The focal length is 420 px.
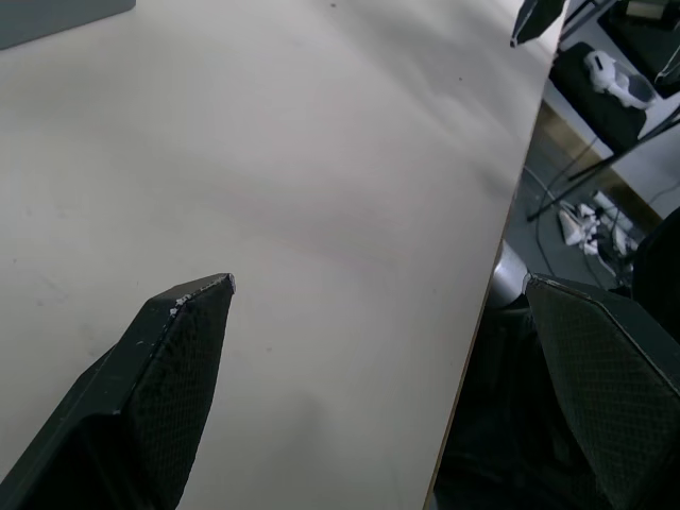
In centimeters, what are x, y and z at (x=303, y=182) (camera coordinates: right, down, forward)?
(-1.5, -2.9, 17.0)

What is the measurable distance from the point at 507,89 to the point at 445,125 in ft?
0.35

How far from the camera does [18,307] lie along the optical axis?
104 mm

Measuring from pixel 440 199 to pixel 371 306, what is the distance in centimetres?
8.1

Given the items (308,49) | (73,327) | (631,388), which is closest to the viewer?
(631,388)

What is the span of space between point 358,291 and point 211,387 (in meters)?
0.08

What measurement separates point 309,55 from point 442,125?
86 mm

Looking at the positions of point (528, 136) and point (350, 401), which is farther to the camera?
point (528, 136)

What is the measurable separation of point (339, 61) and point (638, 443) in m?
0.21

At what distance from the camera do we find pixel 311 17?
0.23m

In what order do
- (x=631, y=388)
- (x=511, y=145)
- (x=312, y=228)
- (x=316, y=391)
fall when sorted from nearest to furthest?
(x=631, y=388) < (x=316, y=391) < (x=312, y=228) < (x=511, y=145)

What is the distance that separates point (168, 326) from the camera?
0.07 metres

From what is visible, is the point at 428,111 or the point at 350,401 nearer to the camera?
the point at 350,401

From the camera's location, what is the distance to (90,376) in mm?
63

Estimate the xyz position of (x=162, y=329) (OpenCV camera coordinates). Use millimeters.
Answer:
(-29, 12, 67)

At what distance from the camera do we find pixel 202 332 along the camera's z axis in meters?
0.08

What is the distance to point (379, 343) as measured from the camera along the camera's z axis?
6.01 inches

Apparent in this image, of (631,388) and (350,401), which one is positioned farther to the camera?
(350,401)

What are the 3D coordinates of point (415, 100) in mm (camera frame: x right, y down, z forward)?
(45, -89, 244)

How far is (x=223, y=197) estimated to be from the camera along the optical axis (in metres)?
0.15

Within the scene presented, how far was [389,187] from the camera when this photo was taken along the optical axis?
196mm

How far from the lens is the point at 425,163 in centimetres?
22.0

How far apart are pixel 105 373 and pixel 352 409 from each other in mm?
90
